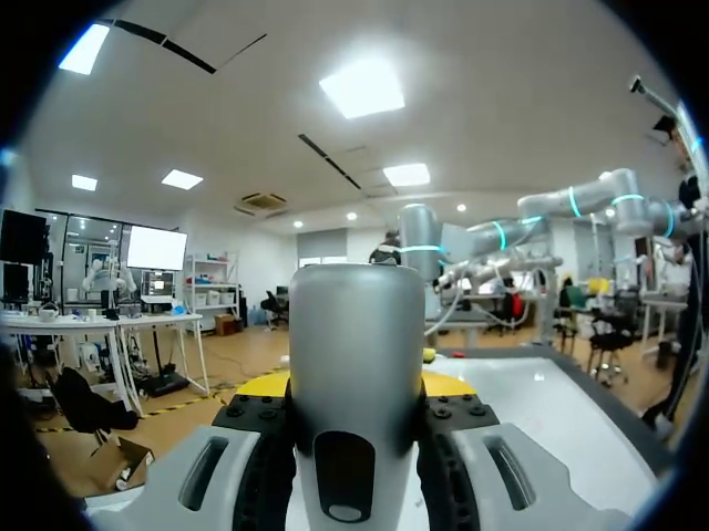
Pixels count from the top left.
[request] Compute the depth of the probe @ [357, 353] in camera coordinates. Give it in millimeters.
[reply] 69
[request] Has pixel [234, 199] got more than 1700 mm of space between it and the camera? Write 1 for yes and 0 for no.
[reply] 1
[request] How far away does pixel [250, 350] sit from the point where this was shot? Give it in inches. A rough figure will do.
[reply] 123
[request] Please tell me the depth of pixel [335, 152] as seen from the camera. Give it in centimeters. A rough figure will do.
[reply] 265
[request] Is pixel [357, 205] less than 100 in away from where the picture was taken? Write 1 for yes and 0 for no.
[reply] 0
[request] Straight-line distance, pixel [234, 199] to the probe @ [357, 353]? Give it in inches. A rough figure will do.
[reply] 181
